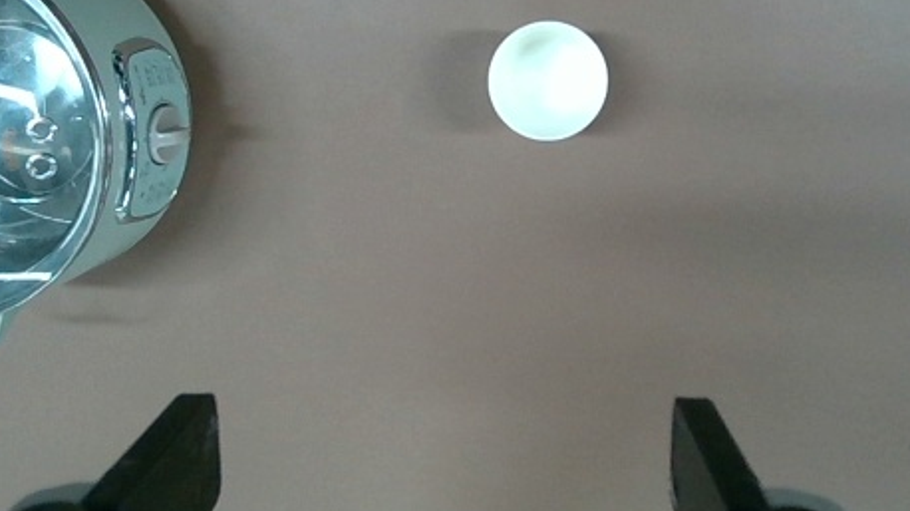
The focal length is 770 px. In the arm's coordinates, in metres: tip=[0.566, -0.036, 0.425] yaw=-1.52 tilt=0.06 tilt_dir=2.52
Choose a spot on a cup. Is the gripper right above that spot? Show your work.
Cup: pixel (547, 78)
Going straight down, the gripper lands at: (500, 154)
Error right in the picture ~ 0.034 m
Error up in the picture ~ 0.060 m
Picture right, in the arm's axes = (cos(yaw), sin(yaw)) = (cos(-1.52), sin(-1.52)) = (0.051, -0.999)
Picture up, in the arm's axes = (-sin(yaw), cos(yaw)) = (0.999, 0.051)
Move = error right * picture right + error up * picture up = 0.034 * (0.051, -0.999) + 0.060 * (0.999, 0.051) = (0.062, -0.031) m
Target = tip + move = (0.566, -0.036) + (0.062, -0.031) = (0.628, -0.067) m
Distance to move = sqrt(0.062**2 + (-0.031)**2) = 0.069 m
Lined up (within 0.02 m)? 0.069 >= 0.02, so no
